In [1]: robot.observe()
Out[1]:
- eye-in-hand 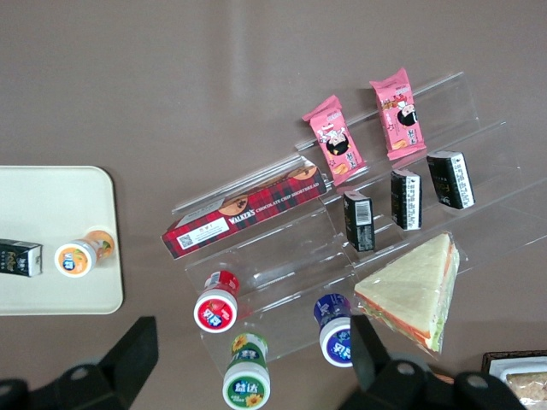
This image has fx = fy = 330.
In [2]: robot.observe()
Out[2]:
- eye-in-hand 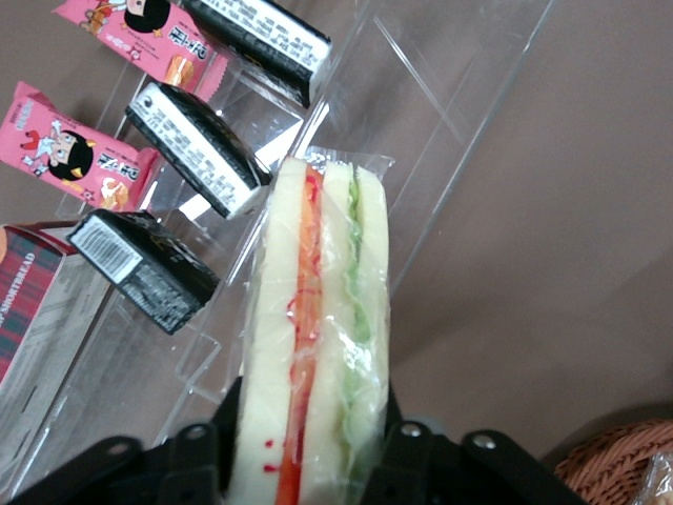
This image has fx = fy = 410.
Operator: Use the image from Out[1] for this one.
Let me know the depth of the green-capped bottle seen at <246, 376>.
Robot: 37.3 centimeters.
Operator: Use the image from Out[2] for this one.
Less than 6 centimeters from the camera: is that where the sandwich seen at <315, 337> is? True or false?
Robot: False.
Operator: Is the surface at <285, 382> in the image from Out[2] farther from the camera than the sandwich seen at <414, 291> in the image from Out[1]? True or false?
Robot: False.
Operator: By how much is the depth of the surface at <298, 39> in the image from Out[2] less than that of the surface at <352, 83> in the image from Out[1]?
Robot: 34.2 centimeters.
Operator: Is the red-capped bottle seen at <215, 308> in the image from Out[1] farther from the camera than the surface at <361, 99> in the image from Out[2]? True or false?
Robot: True.
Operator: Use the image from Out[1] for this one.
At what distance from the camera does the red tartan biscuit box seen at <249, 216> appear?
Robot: 46.0 centimeters.
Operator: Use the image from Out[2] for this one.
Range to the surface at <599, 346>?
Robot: 35.4 centimeters.
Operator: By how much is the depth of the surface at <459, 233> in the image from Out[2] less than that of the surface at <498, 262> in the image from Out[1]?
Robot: 26.4 centimeters.
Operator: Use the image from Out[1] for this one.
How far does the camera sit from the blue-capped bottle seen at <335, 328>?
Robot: 36.5 centimeters.
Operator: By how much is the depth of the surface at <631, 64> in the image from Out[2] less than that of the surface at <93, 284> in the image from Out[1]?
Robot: 25.1 centimeters.
